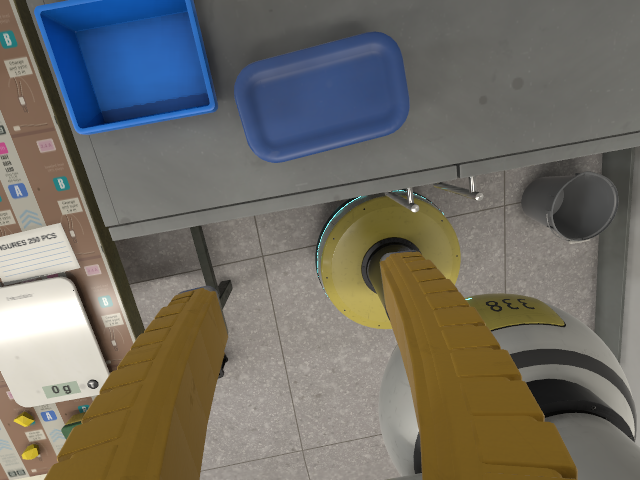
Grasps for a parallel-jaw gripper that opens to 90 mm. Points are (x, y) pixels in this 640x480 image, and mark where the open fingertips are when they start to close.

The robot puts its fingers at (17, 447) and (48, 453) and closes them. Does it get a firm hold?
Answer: Yes

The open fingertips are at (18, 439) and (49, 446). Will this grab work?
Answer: No

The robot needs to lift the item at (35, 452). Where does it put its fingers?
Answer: [[26, 460], [39, 437]]

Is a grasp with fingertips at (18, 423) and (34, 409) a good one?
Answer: Yes

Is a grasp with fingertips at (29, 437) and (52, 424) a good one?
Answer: No

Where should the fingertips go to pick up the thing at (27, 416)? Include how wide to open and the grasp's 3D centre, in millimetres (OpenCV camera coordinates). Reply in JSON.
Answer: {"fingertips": [[16, 406], [37, 429]], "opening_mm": 56, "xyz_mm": [-527, 321, 623]}

